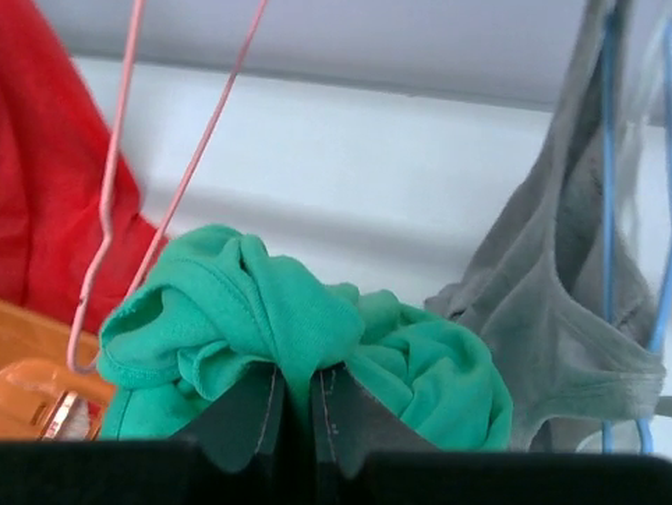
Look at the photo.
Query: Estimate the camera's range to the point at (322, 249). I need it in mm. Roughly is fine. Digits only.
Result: 635
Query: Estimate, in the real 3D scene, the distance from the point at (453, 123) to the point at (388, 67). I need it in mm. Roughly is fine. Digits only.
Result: 121
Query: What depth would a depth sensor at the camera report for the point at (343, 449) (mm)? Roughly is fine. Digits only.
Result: 70
